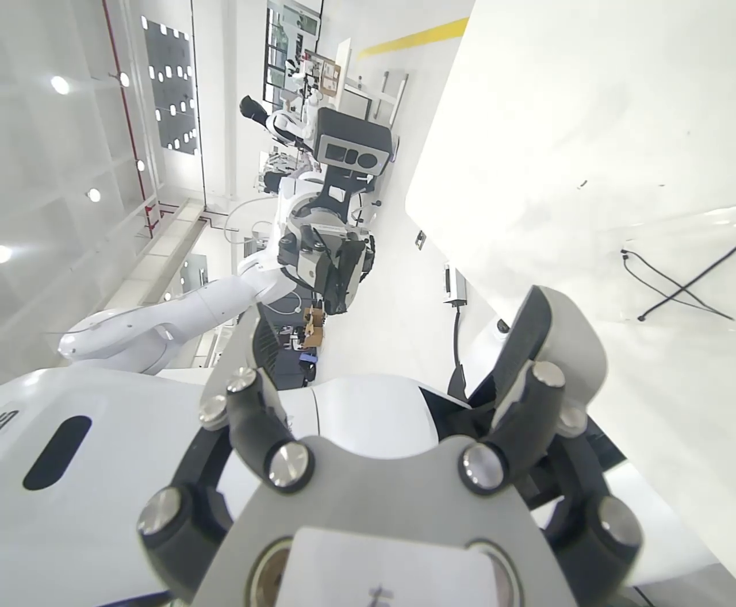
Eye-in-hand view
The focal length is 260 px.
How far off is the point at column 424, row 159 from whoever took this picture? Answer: 68.3 cm
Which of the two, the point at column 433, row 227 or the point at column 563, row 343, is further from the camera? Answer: The point at column 433, row 227
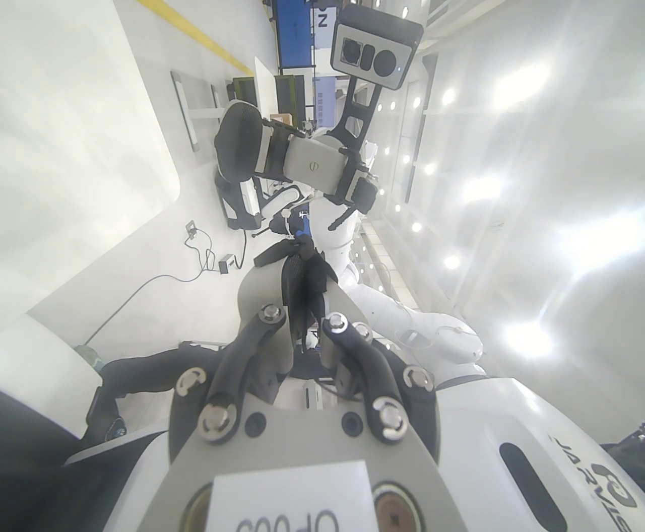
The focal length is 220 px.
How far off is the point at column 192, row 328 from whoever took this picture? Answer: 174.9 cm
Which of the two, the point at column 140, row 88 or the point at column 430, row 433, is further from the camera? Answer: The point at column 140, row 88
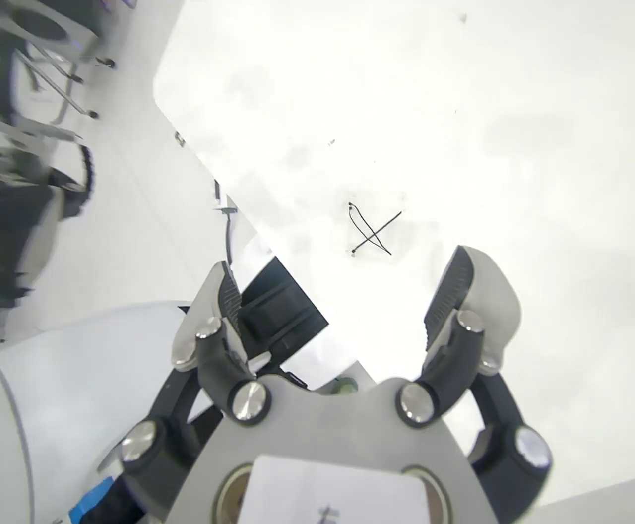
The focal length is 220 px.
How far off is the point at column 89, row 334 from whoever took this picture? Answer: 31.6 cm
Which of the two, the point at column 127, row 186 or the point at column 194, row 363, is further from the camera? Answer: The point at column 127, row 186
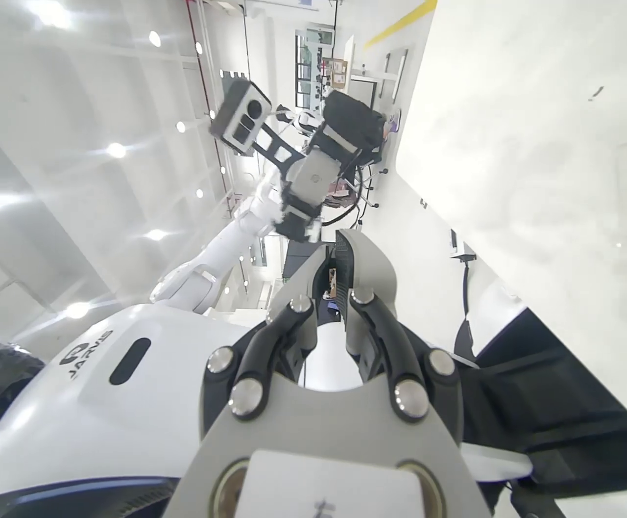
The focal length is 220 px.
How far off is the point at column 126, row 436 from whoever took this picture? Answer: 27.8 cm
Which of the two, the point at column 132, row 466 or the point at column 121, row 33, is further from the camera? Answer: The point at column 121, row 33
